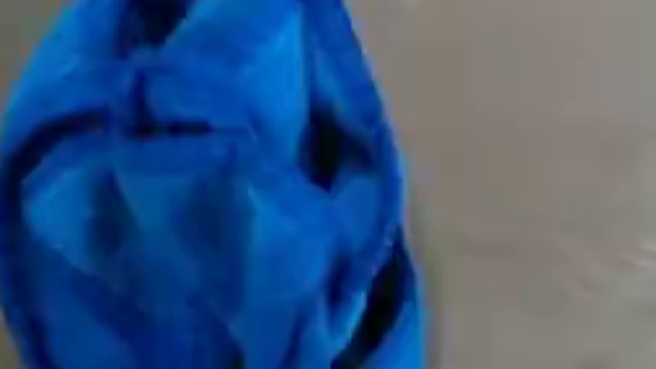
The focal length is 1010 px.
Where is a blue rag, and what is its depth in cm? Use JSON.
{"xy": [192, 187], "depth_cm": 13.8}
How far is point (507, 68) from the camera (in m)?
0.18
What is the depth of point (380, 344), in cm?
16.0
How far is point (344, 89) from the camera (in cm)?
15.8
